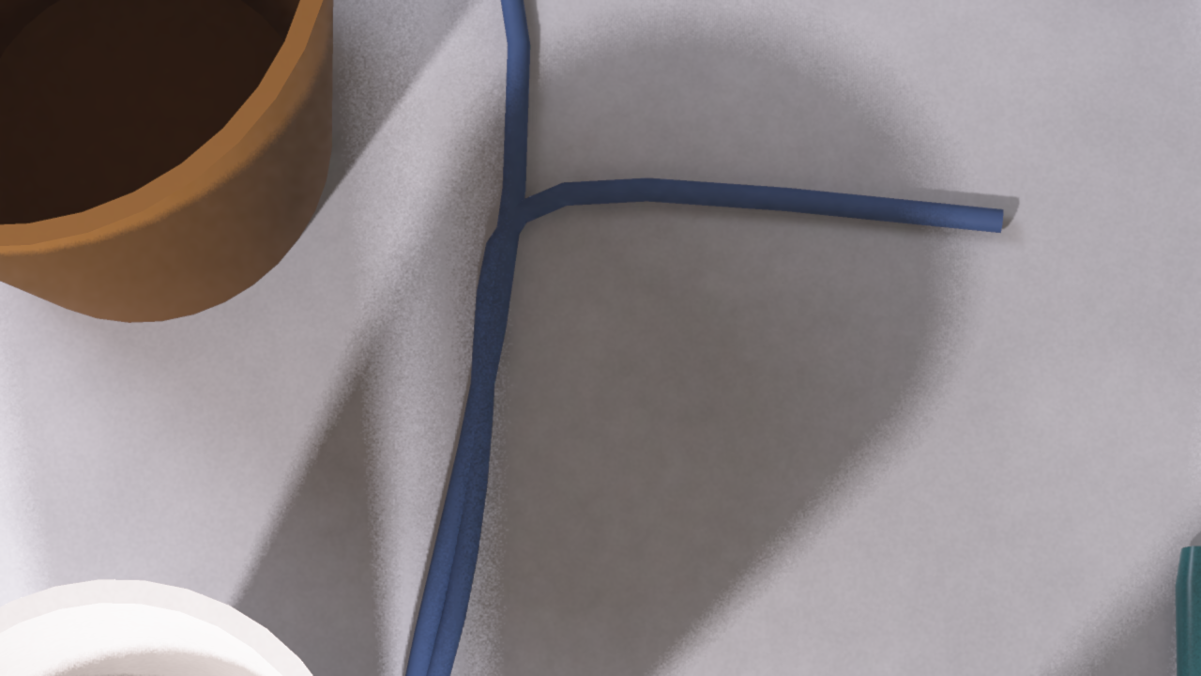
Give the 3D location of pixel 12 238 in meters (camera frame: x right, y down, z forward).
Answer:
(-0.079, -0.013, 0.386)

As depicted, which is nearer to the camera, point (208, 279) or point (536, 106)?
point (208, 279)

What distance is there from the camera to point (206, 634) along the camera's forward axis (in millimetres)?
369

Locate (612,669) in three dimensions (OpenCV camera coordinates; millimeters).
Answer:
(2, 54, 464)

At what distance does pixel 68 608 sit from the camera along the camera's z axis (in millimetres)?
362

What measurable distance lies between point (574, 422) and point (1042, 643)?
84 mm

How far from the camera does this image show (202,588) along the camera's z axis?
0.471 meters

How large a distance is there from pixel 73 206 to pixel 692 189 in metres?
0.104

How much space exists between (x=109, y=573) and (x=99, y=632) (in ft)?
0.323

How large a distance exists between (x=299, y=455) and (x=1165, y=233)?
0.487 ft

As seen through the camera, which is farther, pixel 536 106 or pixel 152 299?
pixel 536 106

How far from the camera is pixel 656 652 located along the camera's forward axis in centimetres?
46.4

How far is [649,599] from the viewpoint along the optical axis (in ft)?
1.531

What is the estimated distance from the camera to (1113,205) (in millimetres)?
479

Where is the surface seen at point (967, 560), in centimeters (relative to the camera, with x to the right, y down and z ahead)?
(6.0, 3.6, 46.6)

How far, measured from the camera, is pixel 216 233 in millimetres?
427

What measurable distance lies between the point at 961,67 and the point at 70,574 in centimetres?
17.1

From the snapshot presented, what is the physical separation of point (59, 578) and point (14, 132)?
0.251 feet

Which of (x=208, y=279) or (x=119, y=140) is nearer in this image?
(x=208, y=279)

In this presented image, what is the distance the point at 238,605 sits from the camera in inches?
18.49

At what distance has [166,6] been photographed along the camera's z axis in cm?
49.1
